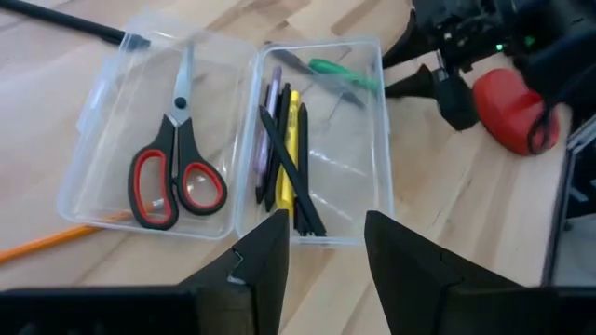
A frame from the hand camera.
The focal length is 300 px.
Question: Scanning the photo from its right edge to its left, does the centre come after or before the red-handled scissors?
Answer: Before

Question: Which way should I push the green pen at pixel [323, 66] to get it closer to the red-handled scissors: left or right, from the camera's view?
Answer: Left

